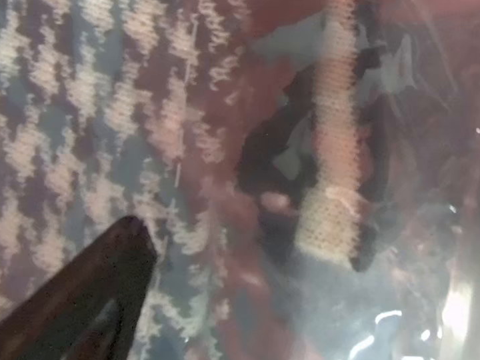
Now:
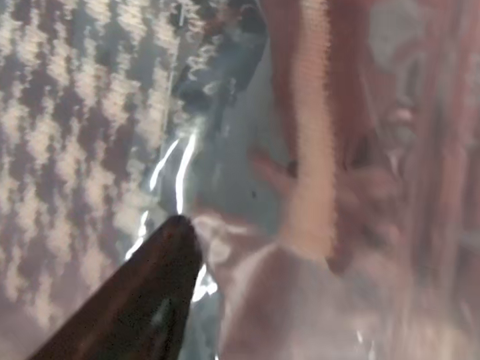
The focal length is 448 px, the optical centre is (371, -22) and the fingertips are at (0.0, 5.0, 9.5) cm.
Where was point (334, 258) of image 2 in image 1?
[356, 257]
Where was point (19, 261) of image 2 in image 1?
out of view
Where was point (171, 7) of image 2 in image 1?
[191, 17]
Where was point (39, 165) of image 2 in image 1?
[23, 178]
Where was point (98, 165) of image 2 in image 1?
[102, 177]
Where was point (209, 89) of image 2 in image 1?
[231, 99]
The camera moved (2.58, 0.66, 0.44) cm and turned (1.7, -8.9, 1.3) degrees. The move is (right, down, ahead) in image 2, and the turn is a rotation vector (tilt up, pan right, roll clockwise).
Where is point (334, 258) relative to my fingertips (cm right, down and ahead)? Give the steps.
In image 1: (356, 257)
Lens distortion: small
Without the rotation = (356, 257) rotated by (-1.7, 8.9, -1.3) degrees = (433, 278)
Shift in x = 433 − 334 = 99 px
Pixels from centre = 433 − 371 = 62 px
Depth = (focal length × move right − pixels from centre × move ahead) / shift = (448 × 2.58 − 62 × 0.44) / 99 = (1155.84 − 27.28) / 99 = 1128.56 / 99 = 11.4 cm
Right of the camera ≈ -0.9 cm
Down from the camera ≈ 6.7 cm
From the fingertips = (right, down, depth) − fingertips = (-0.9, 6.7, 11.4) − (0.0, 5.0, 9.5) = (-0.9, 1.7, 1.9) cm
Between the fingers? no
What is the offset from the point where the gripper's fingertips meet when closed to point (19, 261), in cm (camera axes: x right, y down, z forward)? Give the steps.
In image 1: out of view, so can't triangulate
Estimated depth ≈ 15.4 cm
Right of the camera ≈ -12.1 cm
Down from the camera ≈ 9.1 cm
From the fingertips = (right, down, depth) − fingertips = (-12.1, 9.1, 15.4) − (0.0, 5.0, 9.5) = (-12.1, 4.1, 5.9) cm
Between the fingers? no
